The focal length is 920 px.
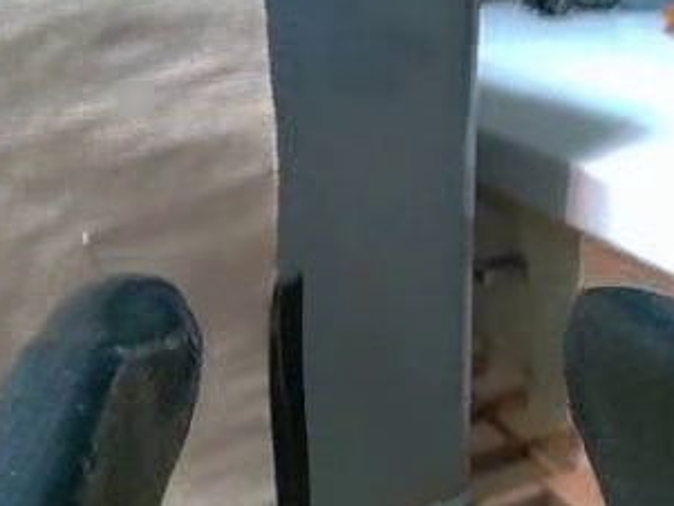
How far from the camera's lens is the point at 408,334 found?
383 millimetres

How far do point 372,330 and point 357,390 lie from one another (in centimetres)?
2.8

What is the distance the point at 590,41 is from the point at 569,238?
37.9 cm

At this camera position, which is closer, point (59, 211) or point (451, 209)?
point (59, 211)

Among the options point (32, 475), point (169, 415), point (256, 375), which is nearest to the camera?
point (32, 475)

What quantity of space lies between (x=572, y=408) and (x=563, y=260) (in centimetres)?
41.0

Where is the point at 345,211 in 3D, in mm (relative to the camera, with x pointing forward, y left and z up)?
(346, -3, 16)

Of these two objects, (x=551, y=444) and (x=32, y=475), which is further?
(x=551, y=444)

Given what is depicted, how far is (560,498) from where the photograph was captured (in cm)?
47.2

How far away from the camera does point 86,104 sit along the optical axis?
285 mm

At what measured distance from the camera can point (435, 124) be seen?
0.352 metres

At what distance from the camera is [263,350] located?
35.3cm

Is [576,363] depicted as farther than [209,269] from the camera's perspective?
No

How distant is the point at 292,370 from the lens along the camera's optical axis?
36.3 cm

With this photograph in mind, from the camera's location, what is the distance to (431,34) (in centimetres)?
33.6

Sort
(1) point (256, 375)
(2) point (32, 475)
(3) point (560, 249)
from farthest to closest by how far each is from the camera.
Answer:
(3) point (560, 249)
(1) point (256, 375)
(2) point (32, 475)

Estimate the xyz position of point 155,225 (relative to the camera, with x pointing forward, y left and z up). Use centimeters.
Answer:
(31.0, 6.3, 1.0)

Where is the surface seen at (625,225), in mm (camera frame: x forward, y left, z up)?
(449, -141, 14)

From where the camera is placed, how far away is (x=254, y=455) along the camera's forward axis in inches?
14.62

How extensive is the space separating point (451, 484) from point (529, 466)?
87mm

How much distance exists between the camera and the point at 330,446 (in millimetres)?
386

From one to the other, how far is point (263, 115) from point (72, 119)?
6.6 cm
